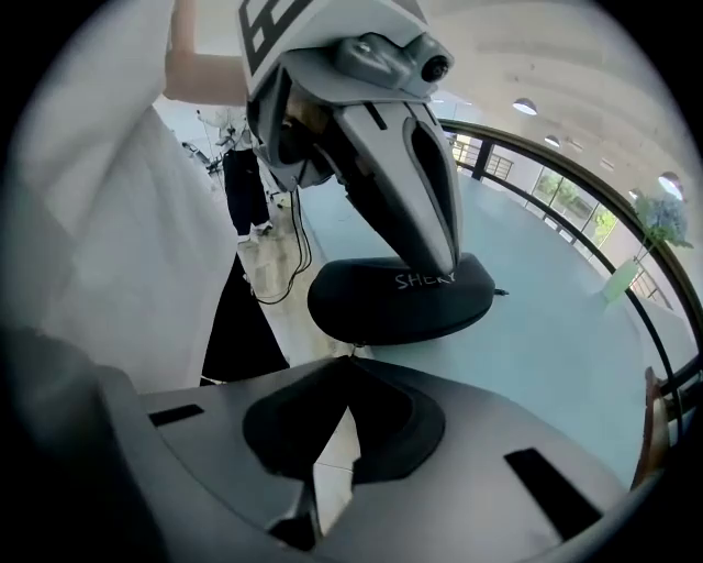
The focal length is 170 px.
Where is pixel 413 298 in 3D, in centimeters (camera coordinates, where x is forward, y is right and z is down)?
(10.2, 3.9, 1.4)

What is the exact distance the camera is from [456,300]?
103 mm

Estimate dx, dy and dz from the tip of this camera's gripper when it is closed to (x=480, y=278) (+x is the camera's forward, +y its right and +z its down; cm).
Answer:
(2.0, 12.2, -5.1)

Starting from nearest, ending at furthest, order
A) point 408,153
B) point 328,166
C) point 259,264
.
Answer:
point 408,153 < point 328,166 < point 259,264

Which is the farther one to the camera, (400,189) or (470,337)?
(470,337)

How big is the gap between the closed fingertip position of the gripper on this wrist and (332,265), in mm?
64

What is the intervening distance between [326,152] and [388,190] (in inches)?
1.54

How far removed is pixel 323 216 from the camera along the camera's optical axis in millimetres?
264

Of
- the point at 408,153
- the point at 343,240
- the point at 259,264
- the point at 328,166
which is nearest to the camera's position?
the point at 408,153

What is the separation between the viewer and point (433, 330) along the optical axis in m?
0.10

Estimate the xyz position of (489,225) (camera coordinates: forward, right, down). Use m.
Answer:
(0.287, 0.292, -0.108)

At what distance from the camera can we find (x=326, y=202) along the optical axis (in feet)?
0.98

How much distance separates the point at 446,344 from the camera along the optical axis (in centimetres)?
12.9

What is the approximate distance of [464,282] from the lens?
11.0 centimetres

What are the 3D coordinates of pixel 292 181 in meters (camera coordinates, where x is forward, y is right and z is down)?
(0.116, -0.047, -0.075)

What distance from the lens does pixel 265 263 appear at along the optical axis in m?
1.34

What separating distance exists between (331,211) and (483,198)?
0.49 metres

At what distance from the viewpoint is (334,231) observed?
0.23 meters

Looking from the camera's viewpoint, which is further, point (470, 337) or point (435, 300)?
point (470, 337)

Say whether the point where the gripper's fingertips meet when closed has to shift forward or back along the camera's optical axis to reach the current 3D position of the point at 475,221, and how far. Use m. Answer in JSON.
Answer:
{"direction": "forward", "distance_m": 0.186}

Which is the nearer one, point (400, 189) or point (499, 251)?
point (400, 189)

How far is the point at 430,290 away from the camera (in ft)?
0.34

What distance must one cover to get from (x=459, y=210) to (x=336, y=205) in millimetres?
242

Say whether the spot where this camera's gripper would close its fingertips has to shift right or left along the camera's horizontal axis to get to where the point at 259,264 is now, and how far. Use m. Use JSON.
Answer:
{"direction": "left", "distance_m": 0.800}

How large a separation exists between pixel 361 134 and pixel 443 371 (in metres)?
0.16

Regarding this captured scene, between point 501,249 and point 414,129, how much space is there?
28.3 cm
